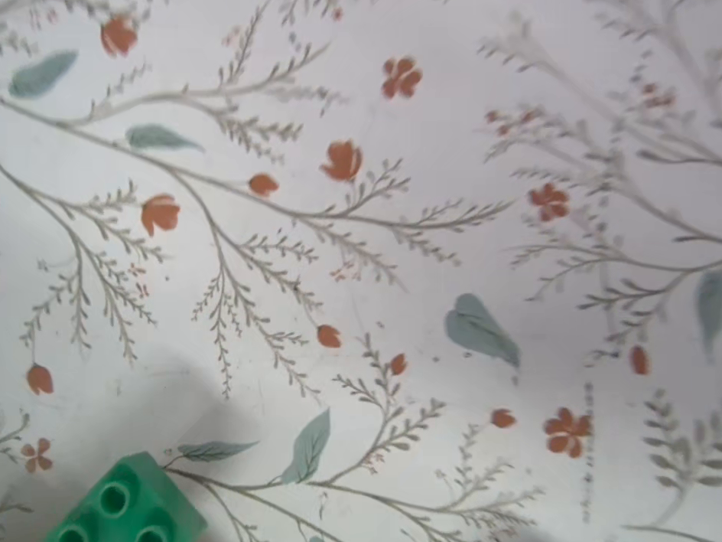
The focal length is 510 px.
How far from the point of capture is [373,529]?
0.591 ft

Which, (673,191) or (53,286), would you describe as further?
(673,191)

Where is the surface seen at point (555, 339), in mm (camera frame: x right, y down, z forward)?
(73, 25, 200)

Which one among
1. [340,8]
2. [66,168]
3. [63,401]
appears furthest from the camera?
[340,8]

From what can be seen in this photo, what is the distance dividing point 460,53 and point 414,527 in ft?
0.58

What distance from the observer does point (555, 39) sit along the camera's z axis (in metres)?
0.23

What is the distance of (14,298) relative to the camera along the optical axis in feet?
0.63

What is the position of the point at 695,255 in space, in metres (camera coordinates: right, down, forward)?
(0.128, -0.004, 0.211)

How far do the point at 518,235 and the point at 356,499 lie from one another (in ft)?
0.37

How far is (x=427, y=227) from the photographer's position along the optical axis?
0.21 meters

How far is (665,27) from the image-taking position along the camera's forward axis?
23.4 centimetres

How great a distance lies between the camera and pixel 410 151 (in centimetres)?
21.4

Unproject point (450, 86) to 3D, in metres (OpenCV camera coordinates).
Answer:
(0.035, -0.069, 0.221)

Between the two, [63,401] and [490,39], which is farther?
[490,39]

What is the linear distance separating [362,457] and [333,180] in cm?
10.1

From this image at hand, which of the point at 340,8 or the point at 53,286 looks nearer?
the point at 53,286

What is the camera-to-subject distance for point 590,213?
21.2cm

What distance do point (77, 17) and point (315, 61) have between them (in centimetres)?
10.3

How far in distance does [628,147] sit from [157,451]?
215mm

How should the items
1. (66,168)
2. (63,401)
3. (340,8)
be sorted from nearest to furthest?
(63,401), (66,168), (340,8)

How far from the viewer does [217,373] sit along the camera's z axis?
18.9cm

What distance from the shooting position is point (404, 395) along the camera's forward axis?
19.2cm

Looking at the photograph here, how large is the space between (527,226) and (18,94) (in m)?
0.21
